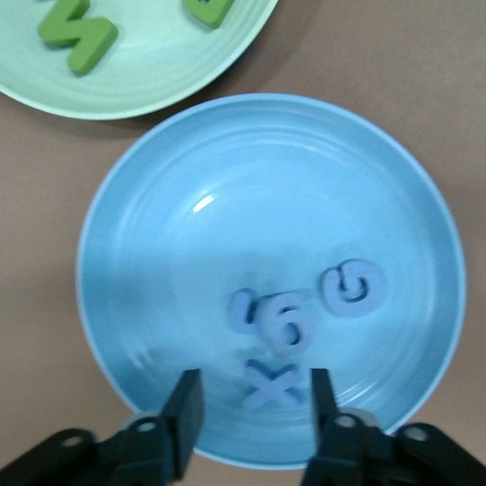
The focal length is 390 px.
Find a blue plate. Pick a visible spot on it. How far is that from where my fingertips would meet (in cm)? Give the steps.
Where the fingertips would meet: pixel (255, 387), depth: about 16.4 cm
Blue plate: pixel (253, 191), depth: about 22.0 cm
Forward = object depth - fingertip depth = 22.0 - 16.4 = 5.6 cm
Right of the fingertips: about -0.5 cm
Down from the fingertips: about -8.9 cm
Distance = sqrt(forward^2 + right^2 + down^2) = sqrt(5.6^2 + (-0.5)^2 + (-8.9)^2) = 10.5 cm
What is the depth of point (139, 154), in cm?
20.4
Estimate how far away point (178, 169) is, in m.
0.216
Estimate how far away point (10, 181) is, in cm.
23.8
